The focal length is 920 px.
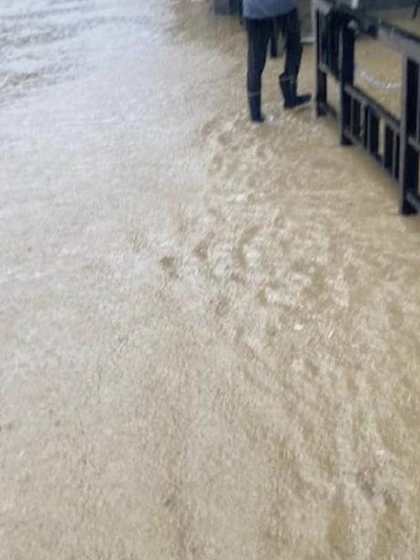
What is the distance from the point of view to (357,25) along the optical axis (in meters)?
5.53

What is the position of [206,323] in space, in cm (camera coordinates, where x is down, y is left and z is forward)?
(18, 2, 389)

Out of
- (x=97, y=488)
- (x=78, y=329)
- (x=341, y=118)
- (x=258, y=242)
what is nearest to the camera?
(x=97, y=488)

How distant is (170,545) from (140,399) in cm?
82

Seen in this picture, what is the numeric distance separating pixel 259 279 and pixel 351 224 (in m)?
0.81

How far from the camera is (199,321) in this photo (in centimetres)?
391

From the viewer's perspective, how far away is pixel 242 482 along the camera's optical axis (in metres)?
2.85

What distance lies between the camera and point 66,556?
260 cm

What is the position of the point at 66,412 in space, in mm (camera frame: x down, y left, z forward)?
(481, 523, 3306)

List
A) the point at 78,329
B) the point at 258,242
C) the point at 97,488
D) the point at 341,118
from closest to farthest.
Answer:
the point at 97,488
the point at 78,329
the point at 258,242
the point at 341,118

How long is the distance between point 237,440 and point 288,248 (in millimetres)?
1720

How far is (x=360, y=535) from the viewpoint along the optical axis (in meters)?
2.58

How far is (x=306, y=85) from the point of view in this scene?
811 centimetres

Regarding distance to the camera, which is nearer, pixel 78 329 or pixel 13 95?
pixel 78 329

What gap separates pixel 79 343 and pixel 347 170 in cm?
253

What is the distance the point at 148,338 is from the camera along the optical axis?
3.80 meters

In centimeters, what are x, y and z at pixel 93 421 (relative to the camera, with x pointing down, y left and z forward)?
(50, 41, 324)

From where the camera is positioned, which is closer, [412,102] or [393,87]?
[412,102]

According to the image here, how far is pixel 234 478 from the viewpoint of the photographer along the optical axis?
9.46ft

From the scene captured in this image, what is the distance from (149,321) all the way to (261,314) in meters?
0.48

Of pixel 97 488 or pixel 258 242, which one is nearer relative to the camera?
pixel 97 488

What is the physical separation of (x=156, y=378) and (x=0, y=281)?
4.47 feet

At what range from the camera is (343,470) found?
113 inches
